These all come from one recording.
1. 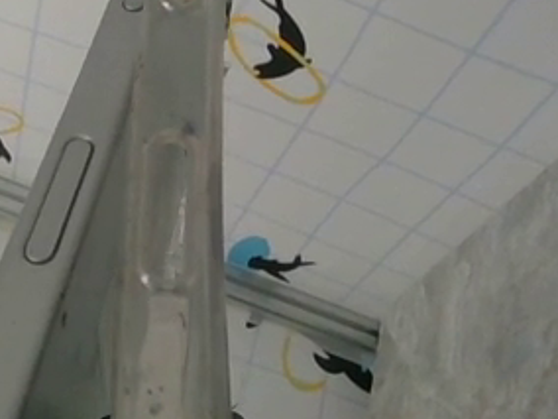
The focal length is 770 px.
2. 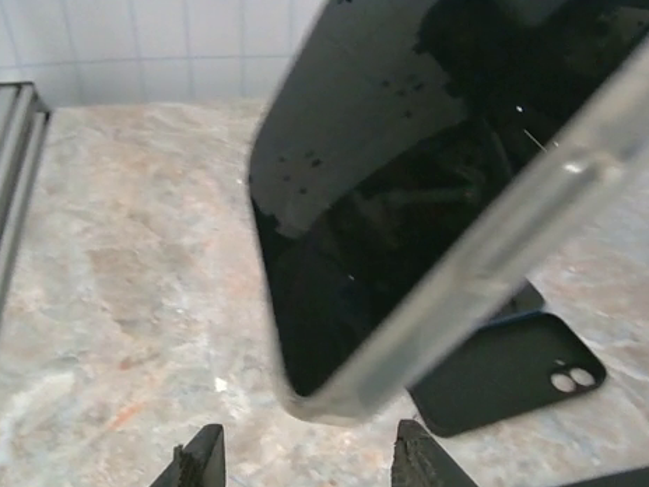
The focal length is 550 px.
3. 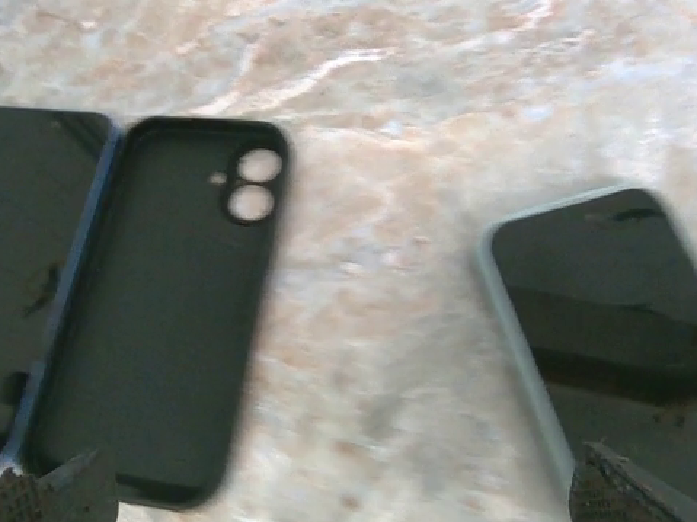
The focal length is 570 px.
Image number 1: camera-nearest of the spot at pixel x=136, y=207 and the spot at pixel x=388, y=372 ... the spot at pixel x=136, y=207
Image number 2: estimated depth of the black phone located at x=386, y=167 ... 3.2 inches
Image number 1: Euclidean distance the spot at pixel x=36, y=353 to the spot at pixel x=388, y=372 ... 30.0 inches
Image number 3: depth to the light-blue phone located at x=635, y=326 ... 7.6 inches
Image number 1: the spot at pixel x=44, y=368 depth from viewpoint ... 3.4 inches
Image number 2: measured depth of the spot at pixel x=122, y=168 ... 22.5 inches
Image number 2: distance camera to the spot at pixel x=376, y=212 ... 3.1 inches
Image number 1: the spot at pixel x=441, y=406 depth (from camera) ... 26.9 inches
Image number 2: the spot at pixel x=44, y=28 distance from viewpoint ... 25.5 inches
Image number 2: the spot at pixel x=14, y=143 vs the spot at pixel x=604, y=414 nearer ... the spot at pixel x=604, y=414
